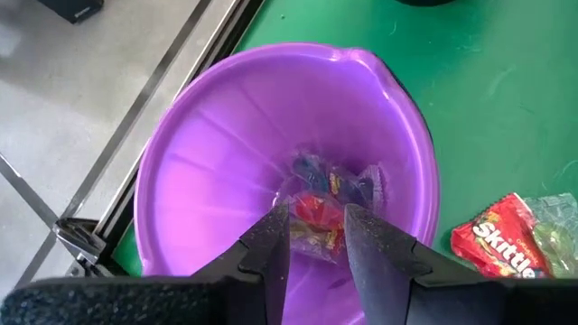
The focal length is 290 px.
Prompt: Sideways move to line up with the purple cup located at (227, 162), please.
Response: 62 millimetres to the left to line up with the purple cup located at (227, 162).

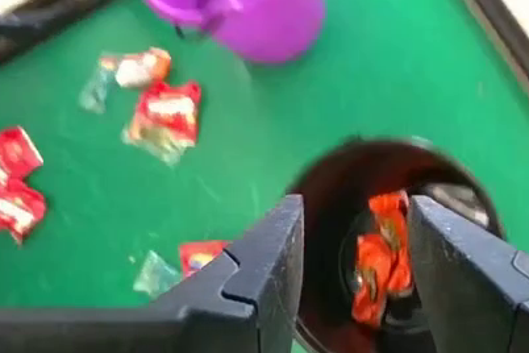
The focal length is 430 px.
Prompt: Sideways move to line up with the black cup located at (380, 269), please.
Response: 33 millimetres to the right to line up with the black cup located at (380, 269).

